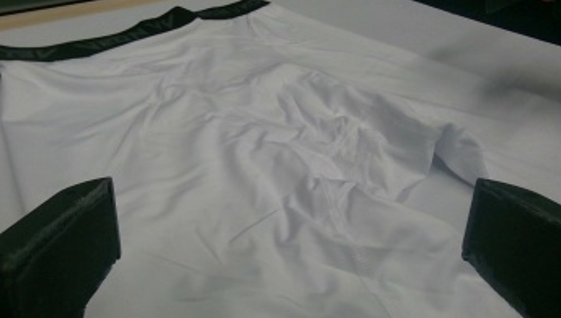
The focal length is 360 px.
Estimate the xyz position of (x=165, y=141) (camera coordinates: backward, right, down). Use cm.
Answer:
(-24.1, -8.0, -1.2)

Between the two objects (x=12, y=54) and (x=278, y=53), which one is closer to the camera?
(x=12, y=54)

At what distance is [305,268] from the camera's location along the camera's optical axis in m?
0.181

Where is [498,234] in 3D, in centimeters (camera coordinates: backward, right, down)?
(-7.5, 4.5, 1.6)

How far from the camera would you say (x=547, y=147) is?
30.6 centimetres

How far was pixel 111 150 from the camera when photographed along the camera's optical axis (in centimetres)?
22.7

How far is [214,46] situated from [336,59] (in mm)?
128

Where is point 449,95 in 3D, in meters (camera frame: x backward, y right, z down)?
(-0.351, 0.162, -0.061)

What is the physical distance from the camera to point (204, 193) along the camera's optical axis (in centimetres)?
21.0

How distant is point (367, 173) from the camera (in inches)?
9.59

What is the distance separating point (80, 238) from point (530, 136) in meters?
0.356

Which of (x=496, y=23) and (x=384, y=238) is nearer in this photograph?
(x=384, y=238)

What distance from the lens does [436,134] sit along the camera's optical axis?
252 millimetres

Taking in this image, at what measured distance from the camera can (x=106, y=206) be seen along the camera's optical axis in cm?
8.0

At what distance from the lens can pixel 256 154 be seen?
0.793 ft

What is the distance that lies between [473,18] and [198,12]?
444mm

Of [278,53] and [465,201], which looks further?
[278,53]

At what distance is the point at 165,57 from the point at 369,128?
19.6 cm

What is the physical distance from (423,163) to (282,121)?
0.350 feet

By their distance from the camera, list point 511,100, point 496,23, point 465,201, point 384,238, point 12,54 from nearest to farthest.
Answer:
point 384,238, point 465,201, point 12,54, point 511,100, point 496,23

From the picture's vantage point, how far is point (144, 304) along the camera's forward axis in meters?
0.155

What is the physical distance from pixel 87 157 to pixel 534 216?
0.229 m

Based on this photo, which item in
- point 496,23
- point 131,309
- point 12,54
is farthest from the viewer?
point 496,23
